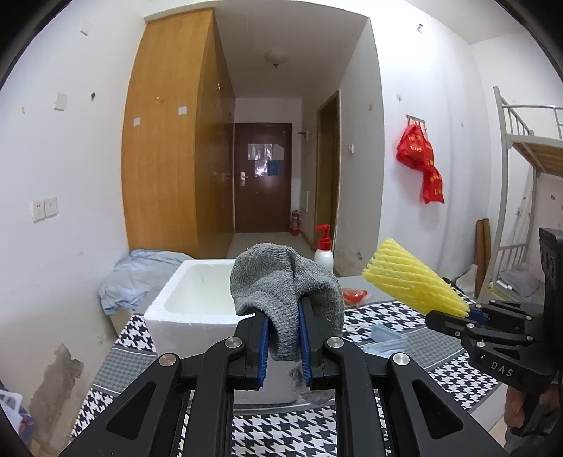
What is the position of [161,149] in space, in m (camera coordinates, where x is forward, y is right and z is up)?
(1.181, -0.814, 0.637)

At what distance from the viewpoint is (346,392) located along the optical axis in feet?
0.163

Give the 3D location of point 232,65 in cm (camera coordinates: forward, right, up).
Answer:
(202.6, -64.9, 230.1)

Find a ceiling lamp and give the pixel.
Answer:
(276, 57)

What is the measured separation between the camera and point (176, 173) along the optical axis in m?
1.250

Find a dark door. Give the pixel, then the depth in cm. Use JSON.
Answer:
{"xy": [261, 178], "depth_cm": 376.4}

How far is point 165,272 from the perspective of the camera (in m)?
1.150

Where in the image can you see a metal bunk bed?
(524, 148)

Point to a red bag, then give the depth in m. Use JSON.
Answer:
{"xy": [420, 158], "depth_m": 1.197}

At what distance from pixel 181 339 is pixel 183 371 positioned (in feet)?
0.532

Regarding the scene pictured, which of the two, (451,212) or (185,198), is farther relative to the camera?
(451,212)

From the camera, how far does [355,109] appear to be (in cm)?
158.0

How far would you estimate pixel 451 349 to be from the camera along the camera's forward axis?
30.5cm

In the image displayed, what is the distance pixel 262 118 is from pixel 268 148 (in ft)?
1.947

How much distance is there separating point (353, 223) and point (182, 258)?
142.3 centimetres

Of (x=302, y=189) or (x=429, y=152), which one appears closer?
(x=429, y=152)

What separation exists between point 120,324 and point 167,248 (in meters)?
0.643

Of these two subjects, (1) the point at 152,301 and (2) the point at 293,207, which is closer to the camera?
(1) the point at 152,301

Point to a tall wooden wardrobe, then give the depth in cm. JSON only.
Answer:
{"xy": [168, 148], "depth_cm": 118.8}

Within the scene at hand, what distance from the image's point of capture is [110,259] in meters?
1.091

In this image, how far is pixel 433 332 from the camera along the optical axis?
36.7cm

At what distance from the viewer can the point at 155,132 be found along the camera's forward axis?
1132 mm
